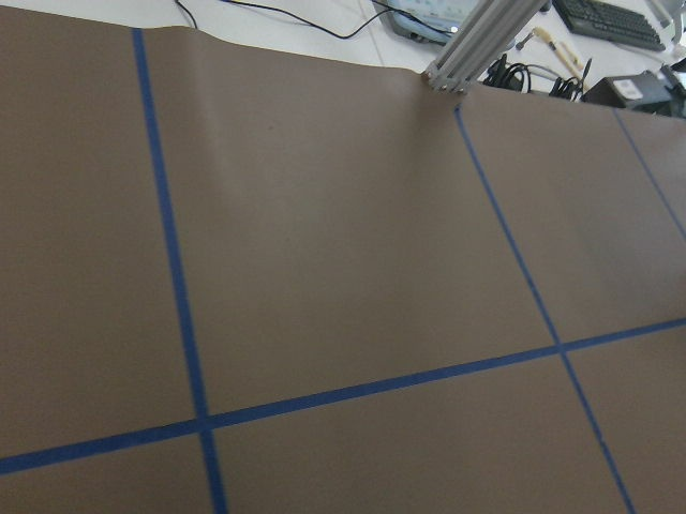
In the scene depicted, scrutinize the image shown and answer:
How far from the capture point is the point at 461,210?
593 mm

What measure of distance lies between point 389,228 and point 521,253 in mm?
185

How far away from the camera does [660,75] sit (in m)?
1.295

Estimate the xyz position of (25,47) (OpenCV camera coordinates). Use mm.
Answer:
(-282, -188, 439)

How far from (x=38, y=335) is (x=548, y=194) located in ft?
2.022

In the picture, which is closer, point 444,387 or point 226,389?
point 226,389

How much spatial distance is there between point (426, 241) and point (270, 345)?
21.9 centimetres

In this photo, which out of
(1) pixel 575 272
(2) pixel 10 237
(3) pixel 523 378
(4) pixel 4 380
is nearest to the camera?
(4) pixel 4 380

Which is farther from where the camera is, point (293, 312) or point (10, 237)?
point (293, 312)

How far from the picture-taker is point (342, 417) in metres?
0.416

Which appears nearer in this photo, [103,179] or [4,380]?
[4,380]

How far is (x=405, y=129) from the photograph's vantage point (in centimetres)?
61.4

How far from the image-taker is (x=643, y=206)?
0.783 meters

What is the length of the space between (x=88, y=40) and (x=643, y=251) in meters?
0.752

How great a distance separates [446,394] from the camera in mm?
470

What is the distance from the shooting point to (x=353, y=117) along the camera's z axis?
58.2cm

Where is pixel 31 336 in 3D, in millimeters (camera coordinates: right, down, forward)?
(-216, 53, 345)

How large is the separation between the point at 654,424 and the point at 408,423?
333 millimetres

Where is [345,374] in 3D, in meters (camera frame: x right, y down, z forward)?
(0.002, 0.100, 0.435)

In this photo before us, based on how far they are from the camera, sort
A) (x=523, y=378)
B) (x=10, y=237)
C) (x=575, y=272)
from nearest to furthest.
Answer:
1. (x=10, y=237)
2. (x=523, y=378)
3. (x=575, y=272)

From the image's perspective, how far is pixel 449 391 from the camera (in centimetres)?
47.3

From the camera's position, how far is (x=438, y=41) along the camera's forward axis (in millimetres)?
890

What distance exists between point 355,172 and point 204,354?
0.260 meters
